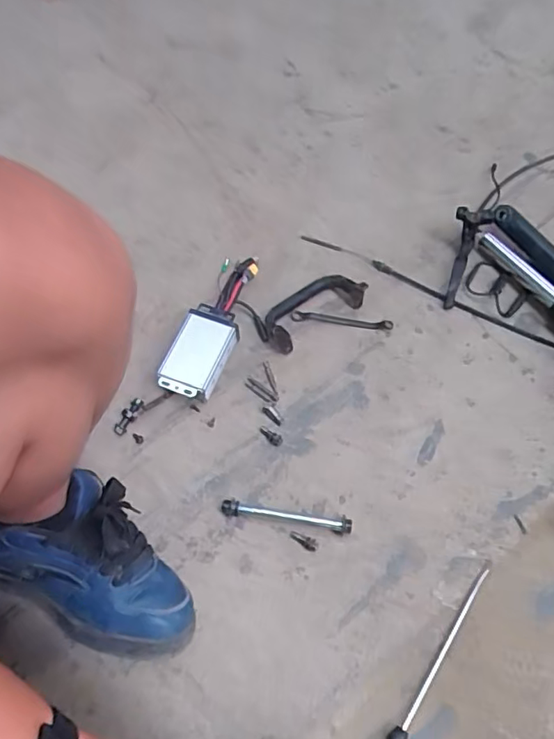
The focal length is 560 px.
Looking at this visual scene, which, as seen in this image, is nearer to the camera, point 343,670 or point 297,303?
point 343,670

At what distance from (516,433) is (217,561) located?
1.318ft

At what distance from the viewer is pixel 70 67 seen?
0.989 meters

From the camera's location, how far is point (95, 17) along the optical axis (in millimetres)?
1033

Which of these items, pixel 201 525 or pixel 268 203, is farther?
pixel 268 203

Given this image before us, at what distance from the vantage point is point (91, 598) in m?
0.520

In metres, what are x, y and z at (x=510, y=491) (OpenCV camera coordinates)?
(0.280, 0.146, 0.666)

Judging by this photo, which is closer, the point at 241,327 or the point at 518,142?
the point at 241,327

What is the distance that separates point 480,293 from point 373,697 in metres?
0.533

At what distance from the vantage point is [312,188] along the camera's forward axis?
883 millimetres

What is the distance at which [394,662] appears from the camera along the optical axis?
1.910 ft

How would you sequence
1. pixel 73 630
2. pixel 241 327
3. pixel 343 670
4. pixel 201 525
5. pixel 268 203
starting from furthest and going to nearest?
pixel 268 203
pixel 241 327
pixel 201 525
pixel 343 670
pixel 73 630

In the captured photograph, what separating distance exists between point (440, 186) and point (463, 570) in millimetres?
583

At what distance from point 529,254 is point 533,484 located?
12.91 inches

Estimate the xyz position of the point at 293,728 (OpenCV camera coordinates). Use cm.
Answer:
(1.6, 36.0, 55.7)

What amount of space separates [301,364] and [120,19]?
0.762 m

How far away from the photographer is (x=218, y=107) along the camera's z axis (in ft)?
2.974

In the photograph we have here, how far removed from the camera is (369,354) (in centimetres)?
74.9

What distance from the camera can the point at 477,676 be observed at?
580 mm

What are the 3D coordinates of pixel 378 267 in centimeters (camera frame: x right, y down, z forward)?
(14.7, -14.8, 80.4)

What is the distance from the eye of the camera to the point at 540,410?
71.7 centimetres

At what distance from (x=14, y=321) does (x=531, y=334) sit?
0.721 meters

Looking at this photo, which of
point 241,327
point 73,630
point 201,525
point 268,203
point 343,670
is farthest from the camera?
point 268,203
